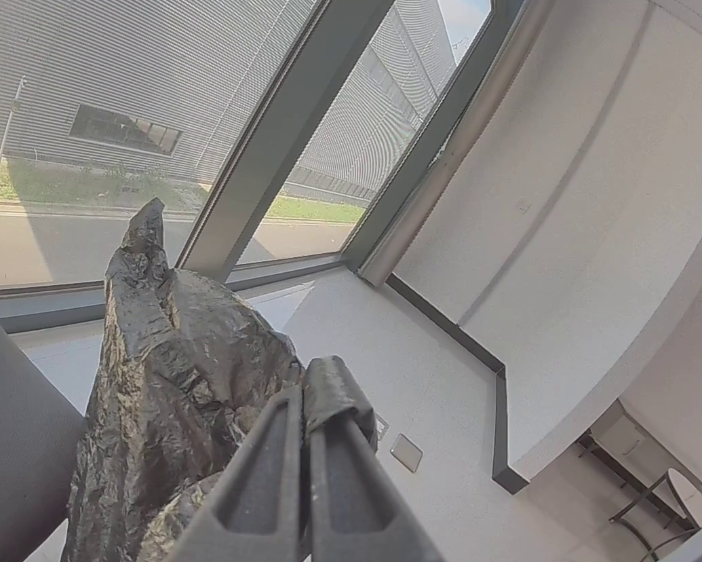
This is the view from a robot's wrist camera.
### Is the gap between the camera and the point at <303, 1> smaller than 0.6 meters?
no

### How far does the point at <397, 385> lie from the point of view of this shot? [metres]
1.621 meters

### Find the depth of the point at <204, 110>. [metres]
0.780 meters

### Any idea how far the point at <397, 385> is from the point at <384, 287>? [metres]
1.103 meters

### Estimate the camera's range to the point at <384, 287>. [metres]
2.638 meters

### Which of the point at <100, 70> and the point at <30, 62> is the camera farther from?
the point at <100, 70>

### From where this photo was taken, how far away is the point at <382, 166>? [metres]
2.035 meters

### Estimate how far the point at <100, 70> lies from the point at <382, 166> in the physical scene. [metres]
1.709 meters

